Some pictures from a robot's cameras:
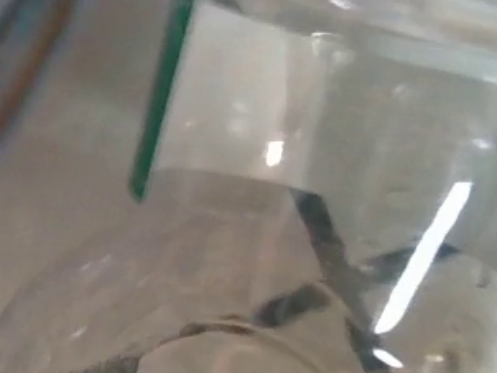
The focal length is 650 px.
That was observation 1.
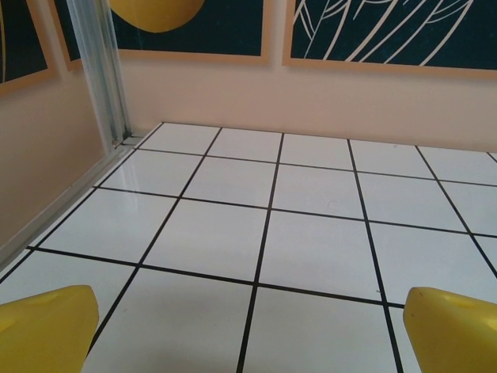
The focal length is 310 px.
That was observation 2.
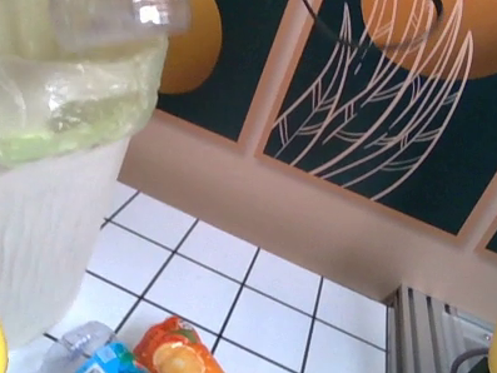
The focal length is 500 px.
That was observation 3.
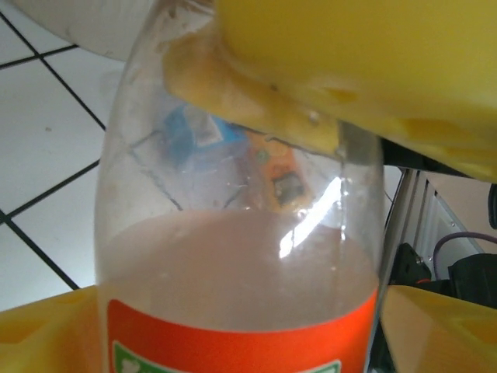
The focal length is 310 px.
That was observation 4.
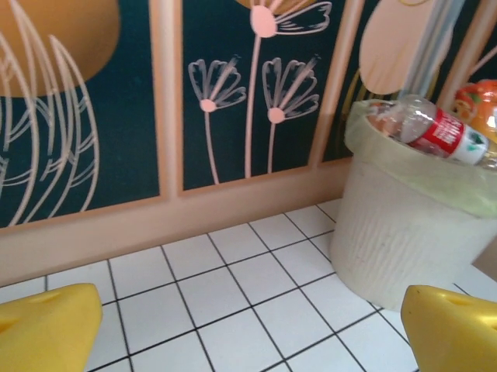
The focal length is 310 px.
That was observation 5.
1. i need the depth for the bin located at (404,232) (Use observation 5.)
about 17.1 inches
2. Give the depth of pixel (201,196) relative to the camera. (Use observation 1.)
about 3.6 inches
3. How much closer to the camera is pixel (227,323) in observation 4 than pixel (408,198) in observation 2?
11.6 inches
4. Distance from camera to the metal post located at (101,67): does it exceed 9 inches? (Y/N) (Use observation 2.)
Y
